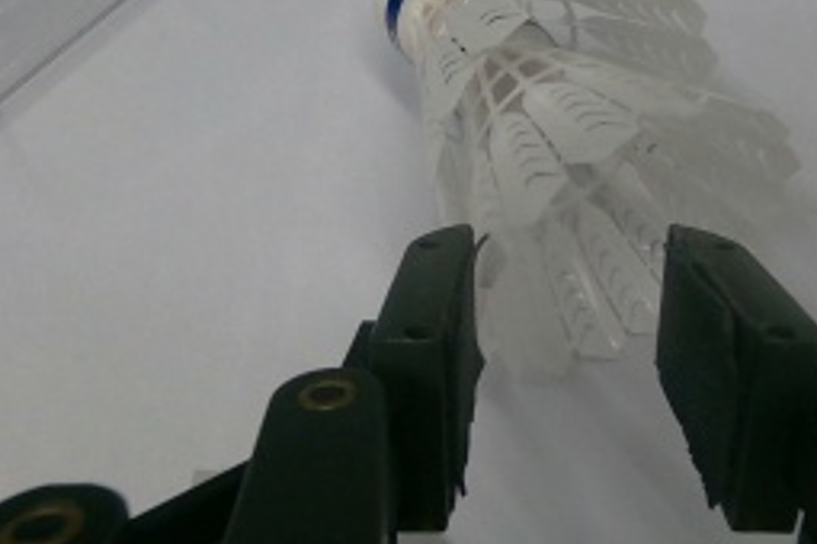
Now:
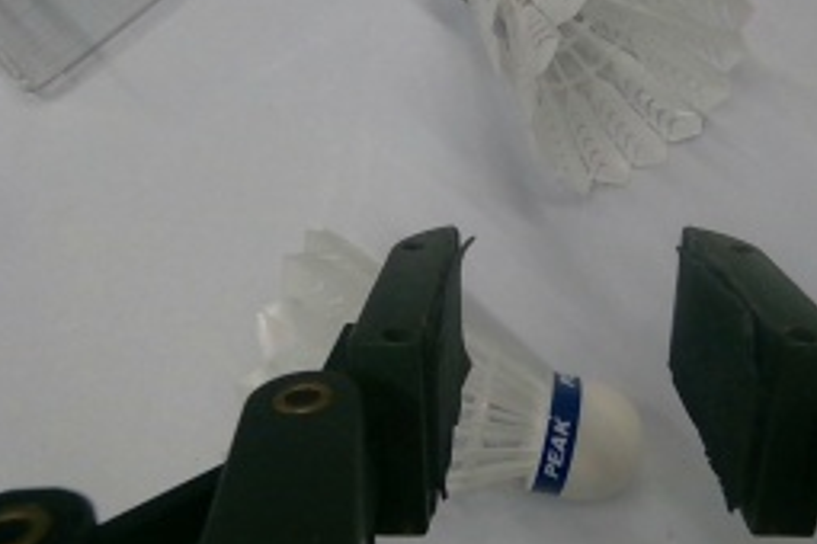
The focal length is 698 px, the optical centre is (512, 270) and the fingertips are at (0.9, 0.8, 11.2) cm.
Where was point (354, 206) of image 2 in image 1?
[278, 350]
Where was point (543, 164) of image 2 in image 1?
[513, 332]
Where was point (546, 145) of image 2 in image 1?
[516, 303]
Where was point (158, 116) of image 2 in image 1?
[56, 207]
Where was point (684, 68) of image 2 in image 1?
[700, 203]
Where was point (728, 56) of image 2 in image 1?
[763, 208]
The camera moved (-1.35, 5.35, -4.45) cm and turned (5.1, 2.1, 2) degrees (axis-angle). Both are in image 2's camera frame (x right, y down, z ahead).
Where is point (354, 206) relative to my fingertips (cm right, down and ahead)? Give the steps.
In image 1: (278, 350)
Lens distortion: small
Corrected for the turn = (278, 350) rotated by (-5.1, -2.1, -2) degrees = (250, 424)
Disparity in y = 424 - 206 = 218 px
Pixels from centre = 424 - 270 = 154 px
Depth = (focal length * move down - pixels from centre * move ahead) / disparity = (698 * 5.35 - 154 * (-4.45)) / 218 = (3734.3 - (-685.3)) / 218 = 4419.6 / 218 = 20.3 cm
Right of the camera = (x - centre x) * depth / focal length = (354 - 512) * 20.3 / 698 = -4.6 cm
Down from the camera = (y - centre y) * depth / focal length = (206 - 270) * 20.3 / 698 = -1.9 cm
From the fingertips = (right, down, depth) - fingertips = (-4.6, -1.9, 20.3) - (0.9, 0.8, 11.2) = (-5.5, -2.7, 9.1) cm
Between the fingers? no
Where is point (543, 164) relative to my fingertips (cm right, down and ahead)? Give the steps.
In image 1: (513, 332)
Lens distortion: small
Corrected for the turn = (513, 332) rotated by (-5.1, -2.1, -2) degrees = (491, 396)
Disparity in y = 396 - 164 = 232 px
Pixels from centre = 396 - 270 = 126 px
Depth = (focal length * move down - pixels from centre * move ahead) / disparity = (698 * 5.35 - 126 * (-4.45)) / 232 = (3734.3 - (-560.7)) / 232 = 4295 / 232 = 18.5 cm
Right of the camera = (x - centre x) * depth / focal length = (543 - 512) * 18.5 / 698 = 0.8 cm
Down from the camera = (y - centre y) * depth / focal length = (164 - 270) * 18.5 / 698 = -2.8 cm
From the fingertips = (right, down, depth) - fingertips = (0.8, -2.8, 18.5) - (0.9, 0.8, 11.2) = (-0.1, -3.6, 7.3) cm
Between the fingers? no
